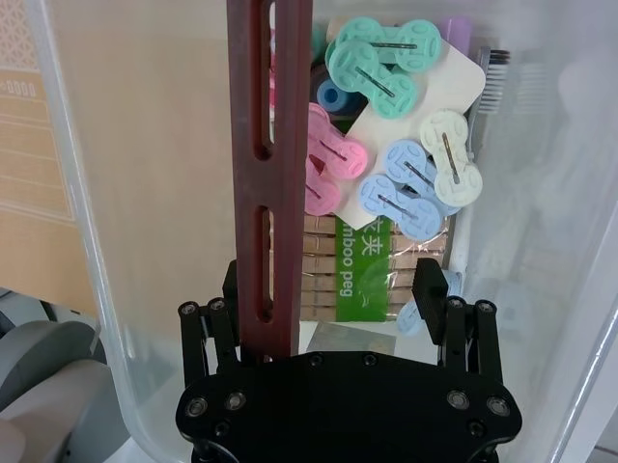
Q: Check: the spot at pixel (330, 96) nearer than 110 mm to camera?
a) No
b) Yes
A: a)
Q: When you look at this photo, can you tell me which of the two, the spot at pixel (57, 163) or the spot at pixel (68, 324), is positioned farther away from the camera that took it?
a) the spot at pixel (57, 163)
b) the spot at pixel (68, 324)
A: b)
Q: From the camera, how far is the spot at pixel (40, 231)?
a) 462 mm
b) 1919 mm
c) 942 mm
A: a)
